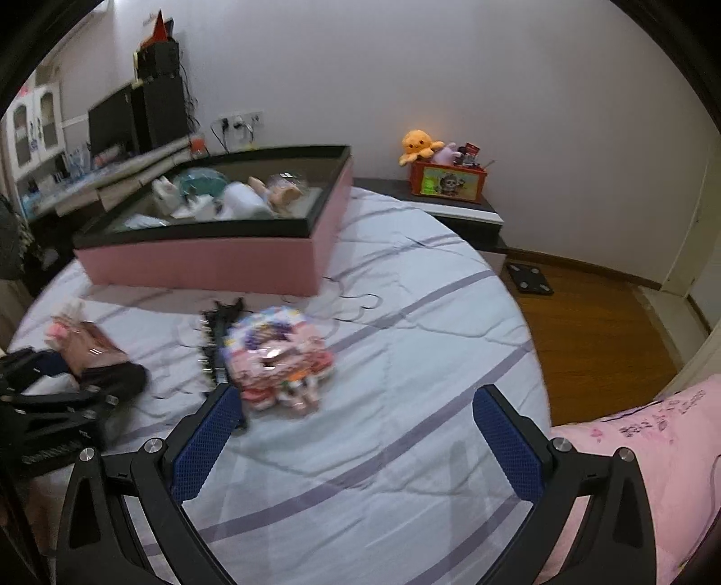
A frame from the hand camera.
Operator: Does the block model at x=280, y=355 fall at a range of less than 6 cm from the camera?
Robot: no
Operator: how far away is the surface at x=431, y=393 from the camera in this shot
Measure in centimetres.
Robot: Looks like 13.3 cm.
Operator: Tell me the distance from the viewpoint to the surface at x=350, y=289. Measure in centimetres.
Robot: Depth: 19.1 cm.
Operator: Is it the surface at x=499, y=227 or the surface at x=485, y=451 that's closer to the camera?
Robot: Closer: the surface at x=485, y=451
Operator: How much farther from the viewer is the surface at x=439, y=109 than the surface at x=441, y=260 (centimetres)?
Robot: The surface at x=439, y=109 is farther by 76.8 cm.
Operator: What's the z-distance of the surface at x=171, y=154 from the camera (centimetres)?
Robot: Depth: 90.2 cm.
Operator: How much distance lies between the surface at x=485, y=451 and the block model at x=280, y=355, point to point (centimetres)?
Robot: Roughly 10.8 cm in a straight line.
